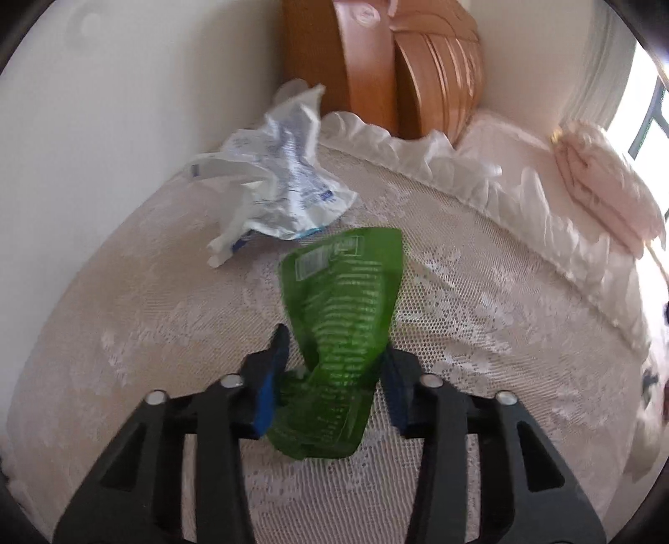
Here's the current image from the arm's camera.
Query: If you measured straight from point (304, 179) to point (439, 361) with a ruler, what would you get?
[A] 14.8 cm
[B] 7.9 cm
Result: [A]
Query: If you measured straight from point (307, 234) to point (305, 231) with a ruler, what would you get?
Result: 0.7 cm
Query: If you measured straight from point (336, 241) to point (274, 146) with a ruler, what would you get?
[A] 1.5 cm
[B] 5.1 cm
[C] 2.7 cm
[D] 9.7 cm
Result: [D]
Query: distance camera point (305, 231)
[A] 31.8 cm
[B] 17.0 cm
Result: [B]
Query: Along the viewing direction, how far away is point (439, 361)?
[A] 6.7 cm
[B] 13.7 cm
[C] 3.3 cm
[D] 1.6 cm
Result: [B]
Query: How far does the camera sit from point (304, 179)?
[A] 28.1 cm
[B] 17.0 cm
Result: [B]
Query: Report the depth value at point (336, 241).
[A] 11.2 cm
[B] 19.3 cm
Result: [A]
